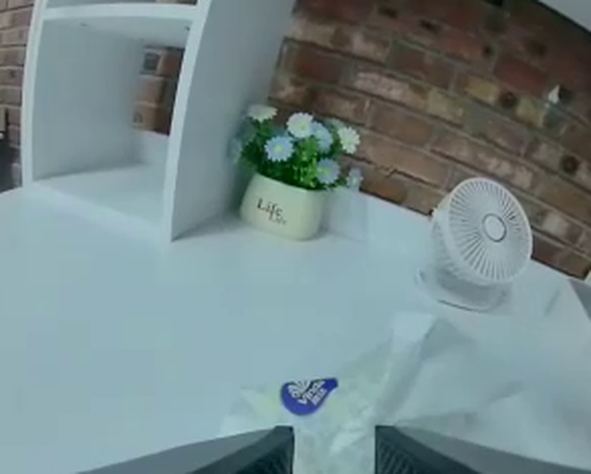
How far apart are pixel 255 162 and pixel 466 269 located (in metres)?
0.327

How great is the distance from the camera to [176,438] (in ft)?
0.556

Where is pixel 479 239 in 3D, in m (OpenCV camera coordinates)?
(0.237, -0.003, 0.353)

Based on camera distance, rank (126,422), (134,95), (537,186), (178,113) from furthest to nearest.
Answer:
(134,95) → (537,186) → (178,113) → (126,422)

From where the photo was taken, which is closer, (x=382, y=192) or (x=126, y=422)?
(x=126, y=422)

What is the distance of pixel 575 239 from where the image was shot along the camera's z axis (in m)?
0.491

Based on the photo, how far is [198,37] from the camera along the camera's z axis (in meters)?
0.286

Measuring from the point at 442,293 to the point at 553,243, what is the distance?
0.356 meters

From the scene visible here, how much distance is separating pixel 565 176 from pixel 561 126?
101mm

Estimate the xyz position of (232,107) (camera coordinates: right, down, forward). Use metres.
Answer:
(-0.086, -0.174, 0.407)

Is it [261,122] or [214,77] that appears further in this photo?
[261,122]

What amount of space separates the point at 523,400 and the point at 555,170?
0.470m

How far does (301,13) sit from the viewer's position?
1.705ft

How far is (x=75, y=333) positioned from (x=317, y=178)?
34.6 cm

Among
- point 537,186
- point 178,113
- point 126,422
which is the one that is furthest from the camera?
point 537,186

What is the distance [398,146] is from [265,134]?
0.268 m

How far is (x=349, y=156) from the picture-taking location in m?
0.580

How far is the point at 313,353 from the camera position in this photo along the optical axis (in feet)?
0.870

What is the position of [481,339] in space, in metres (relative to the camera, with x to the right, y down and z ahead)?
(0.241, 0.131, 0.335)

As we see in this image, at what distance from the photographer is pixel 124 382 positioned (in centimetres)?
19.5

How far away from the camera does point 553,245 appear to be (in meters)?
0.511

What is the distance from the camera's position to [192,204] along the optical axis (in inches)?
15.54

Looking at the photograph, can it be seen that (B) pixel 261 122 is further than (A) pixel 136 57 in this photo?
No
